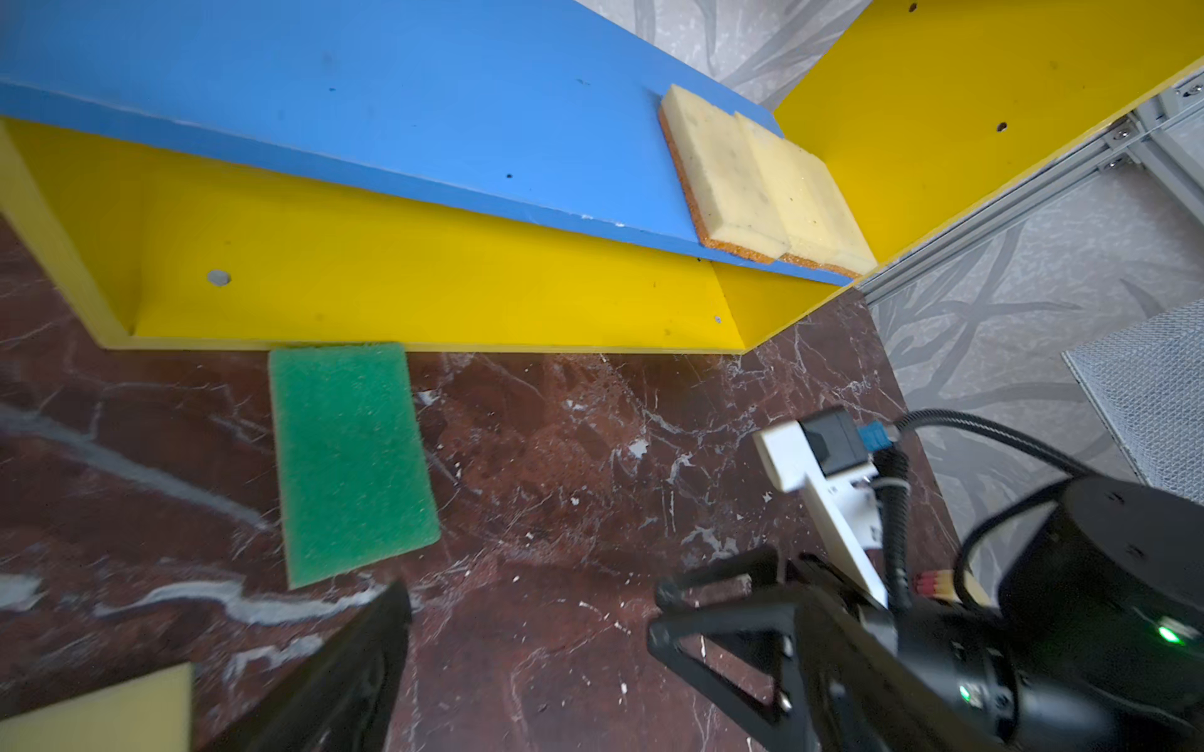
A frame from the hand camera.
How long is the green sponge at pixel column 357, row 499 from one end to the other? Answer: 11.5 centimeters
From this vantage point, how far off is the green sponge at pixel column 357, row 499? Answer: 22.3 centimeters
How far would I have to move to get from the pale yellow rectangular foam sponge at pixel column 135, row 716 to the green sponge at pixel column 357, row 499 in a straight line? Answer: 9.8 centimeters
